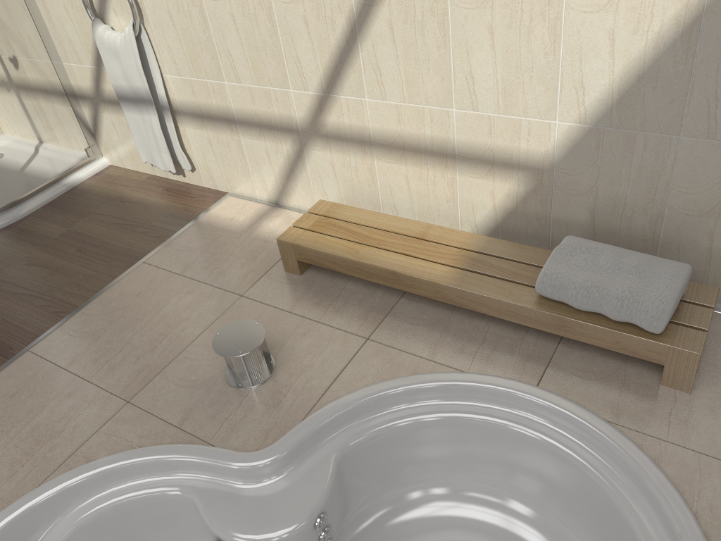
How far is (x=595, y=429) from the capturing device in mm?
1472

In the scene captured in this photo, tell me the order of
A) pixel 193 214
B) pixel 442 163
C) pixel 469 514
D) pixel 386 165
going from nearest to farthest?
pixel 469 514 → pixel 442 163 → pixel 386 165 → pixel 193 214

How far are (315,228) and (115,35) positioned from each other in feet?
3.64

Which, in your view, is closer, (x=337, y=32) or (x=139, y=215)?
(x=337, y=32)

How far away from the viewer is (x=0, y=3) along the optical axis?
97.7 inches

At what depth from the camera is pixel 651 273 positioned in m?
1.56

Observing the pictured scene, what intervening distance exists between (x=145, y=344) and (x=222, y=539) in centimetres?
72

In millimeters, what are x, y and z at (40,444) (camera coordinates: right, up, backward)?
(-869, -473, -1695)

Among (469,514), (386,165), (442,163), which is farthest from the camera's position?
(386,165)

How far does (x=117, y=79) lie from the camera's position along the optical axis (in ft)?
8.17

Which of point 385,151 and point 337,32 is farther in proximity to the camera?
point 385,151

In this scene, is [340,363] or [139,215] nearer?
[340,363]

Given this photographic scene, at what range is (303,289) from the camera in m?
2.07

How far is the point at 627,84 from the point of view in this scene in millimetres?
1522

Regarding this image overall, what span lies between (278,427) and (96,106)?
1.91 meters

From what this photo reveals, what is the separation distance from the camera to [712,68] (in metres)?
1.40

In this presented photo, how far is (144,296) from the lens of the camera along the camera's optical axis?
2.16 metres

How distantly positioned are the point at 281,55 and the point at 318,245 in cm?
64

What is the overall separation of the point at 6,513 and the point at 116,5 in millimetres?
1785

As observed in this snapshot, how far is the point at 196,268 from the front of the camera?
2.25 metres

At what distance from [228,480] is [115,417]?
0.41 meters

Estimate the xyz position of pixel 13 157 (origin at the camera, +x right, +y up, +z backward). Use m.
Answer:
(-1.48, 0.48, -2.67)

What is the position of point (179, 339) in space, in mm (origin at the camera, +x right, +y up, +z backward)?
(-566, -217, -1955)
